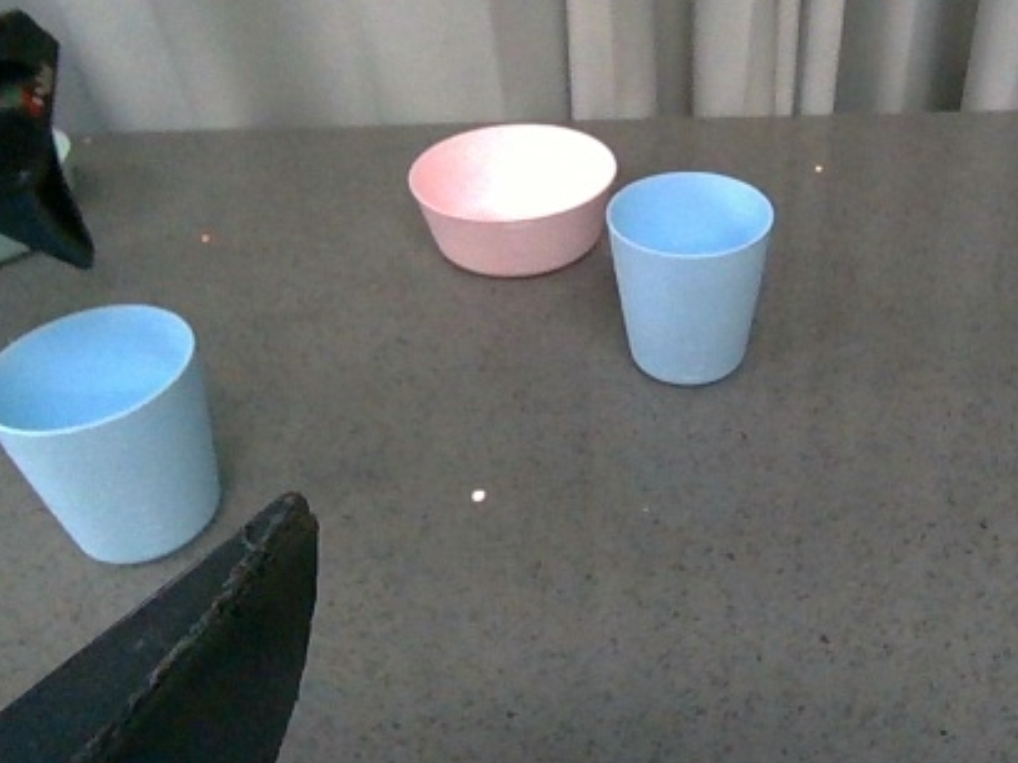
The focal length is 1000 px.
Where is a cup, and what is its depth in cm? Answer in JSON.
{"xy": [138, 442], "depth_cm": 36.0}
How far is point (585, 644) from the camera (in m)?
0.359
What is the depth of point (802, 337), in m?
0.515
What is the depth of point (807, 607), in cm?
37.2
